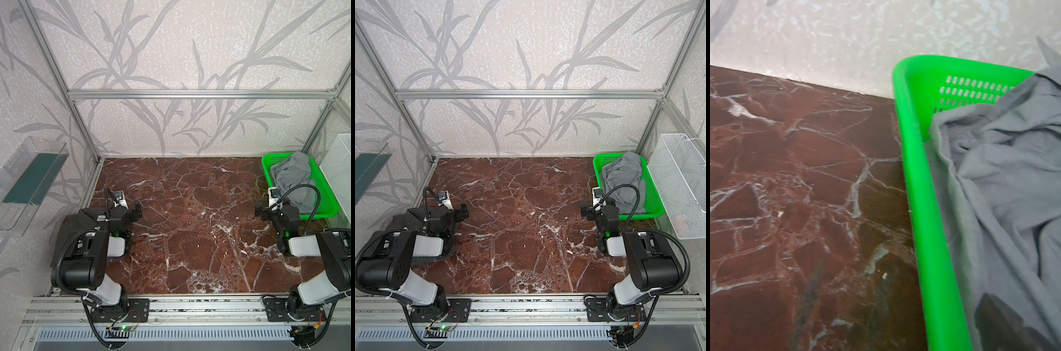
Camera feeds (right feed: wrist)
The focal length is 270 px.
Who is nearer to the camera, the crumpled grey garment seen at <1046, 180> or the green basket seen at <920, 159>? -> The green basket.
How much is the distance from the crumpled grey garment seen at <1046, 180> to the green basket seen at <920, 159>? Round it. Spell it out. -> Seventeen centimetres.
Not the pixel distance, the real one: how far is point <998, 337> from point <840, 93>? Round it. Spell it out. -> Thirty-seven centimetres.
what depth is point <840, 93> at
Round it. Spell it out. -> Forty-one centimetres.
Check whether the distance from the camera to point <873, 153> is below 18 centimetres. True or false? -> False.
distance from camera to point <953, 290>? Round it. Spell it out. -> Twelve centimetres.
Point <855, 156> — depth? Round it. Spell it out. -> Thirty-two centimetres.
